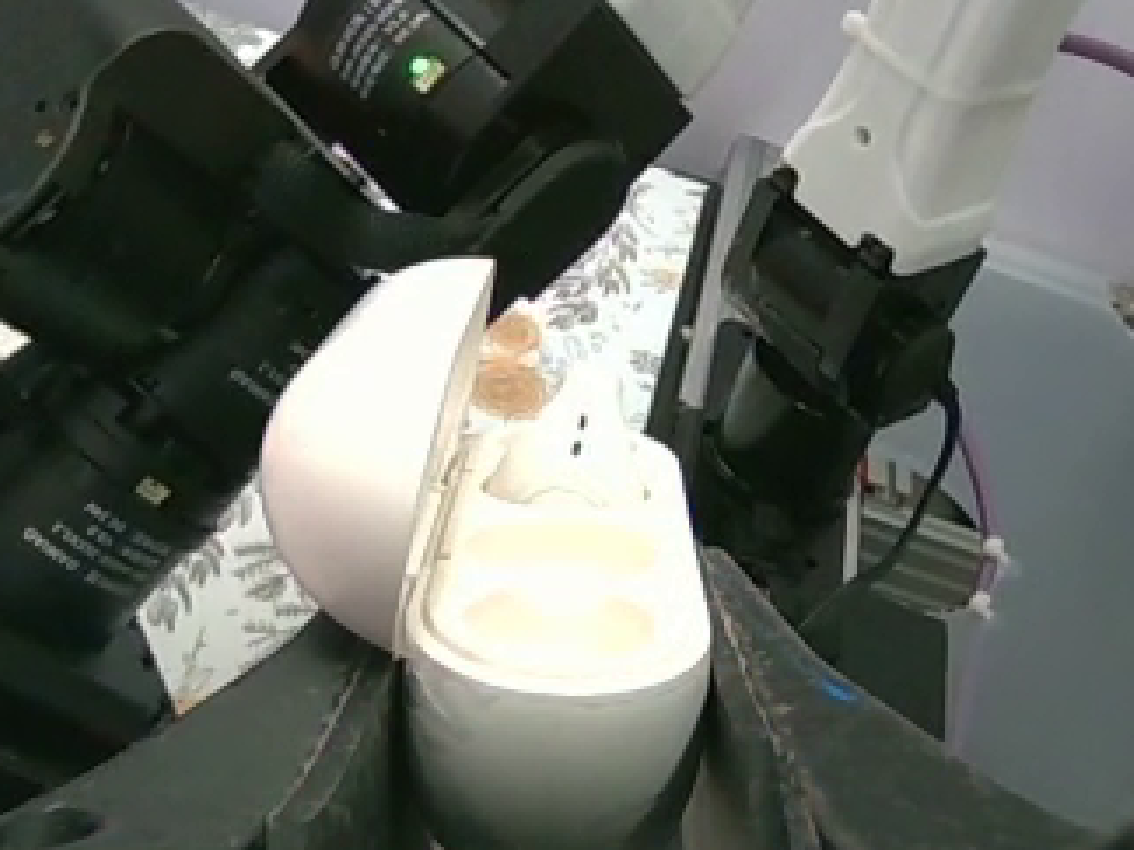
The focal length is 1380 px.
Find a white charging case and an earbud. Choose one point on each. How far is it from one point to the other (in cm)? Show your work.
White charging case: at (540, 617), depth ~ 10.6 cm
Earbud: at (572, 452), depth ~ 13.3 cm
Gap in the image plane ~ 1.2 cm
Depth gap = 13.3 - 10.6 = 2.7 cm
Straight-line distance = sqrt(gap in the image plane**2 + depth gap**2) = sqrt(1.2**2 + 2.7**2) = 3.0 cm
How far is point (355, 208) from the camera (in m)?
0.279
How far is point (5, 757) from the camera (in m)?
0.293
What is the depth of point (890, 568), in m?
0.567
